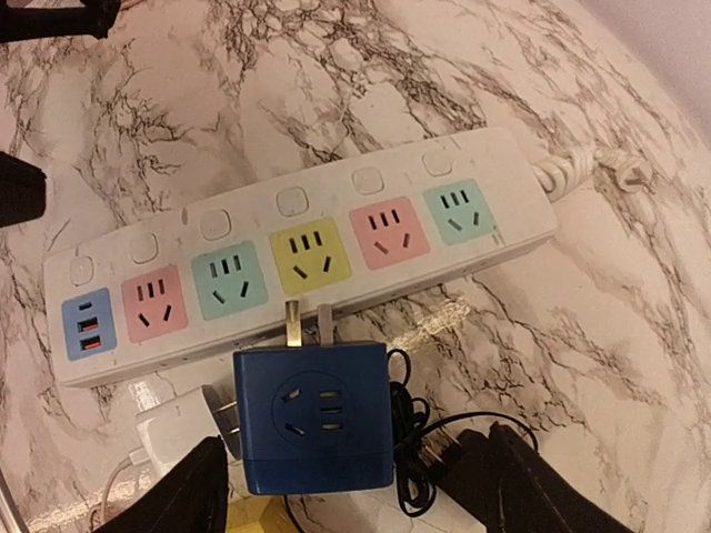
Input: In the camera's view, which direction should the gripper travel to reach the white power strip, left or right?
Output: left
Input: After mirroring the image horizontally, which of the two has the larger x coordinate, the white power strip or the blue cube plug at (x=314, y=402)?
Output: the white power strip
